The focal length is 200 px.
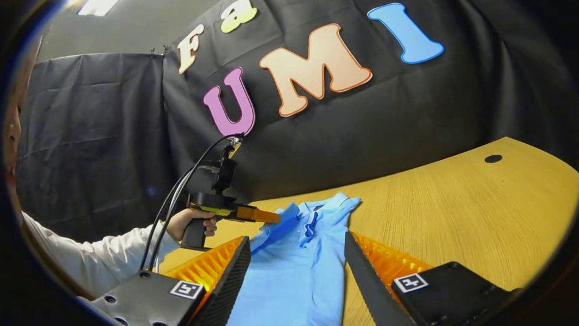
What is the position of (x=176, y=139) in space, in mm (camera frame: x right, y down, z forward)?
(-671, -151, 1012)

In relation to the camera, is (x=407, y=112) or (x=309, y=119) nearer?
(x=407, y=112)

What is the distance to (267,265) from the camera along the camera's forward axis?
0.32 m

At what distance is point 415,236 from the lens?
24.5cm

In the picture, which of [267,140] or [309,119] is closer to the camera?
[309,119]

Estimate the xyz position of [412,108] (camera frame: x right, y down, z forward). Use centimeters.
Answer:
(38.5, -18.7, 49.9)

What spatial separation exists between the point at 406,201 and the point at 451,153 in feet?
1.04

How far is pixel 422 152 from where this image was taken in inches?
20.69

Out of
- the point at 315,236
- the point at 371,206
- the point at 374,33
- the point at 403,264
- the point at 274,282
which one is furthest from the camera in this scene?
the point at 374,33

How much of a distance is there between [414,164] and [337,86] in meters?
0.39

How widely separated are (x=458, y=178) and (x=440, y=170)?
9.5 cm

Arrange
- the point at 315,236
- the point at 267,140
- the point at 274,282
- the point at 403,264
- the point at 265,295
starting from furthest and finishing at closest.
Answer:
the point at 267,140 > the point at 315,236 > the point at 274,282 > the point at 265,295 > the point at 403,264

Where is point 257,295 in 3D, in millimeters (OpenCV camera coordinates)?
(-51, 236, 236)

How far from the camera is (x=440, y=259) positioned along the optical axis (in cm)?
16.6

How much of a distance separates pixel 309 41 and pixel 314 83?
0.659 feet

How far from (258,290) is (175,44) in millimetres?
1472

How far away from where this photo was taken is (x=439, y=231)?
0.726 ft

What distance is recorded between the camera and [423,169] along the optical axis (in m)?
0.49

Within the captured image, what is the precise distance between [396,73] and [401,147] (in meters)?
0.28

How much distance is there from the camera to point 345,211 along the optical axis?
1.395 feet

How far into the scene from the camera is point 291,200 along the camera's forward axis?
0.74 meters

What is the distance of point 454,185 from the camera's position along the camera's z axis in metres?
0.32

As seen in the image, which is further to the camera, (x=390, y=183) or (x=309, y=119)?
(x=309, y=119)
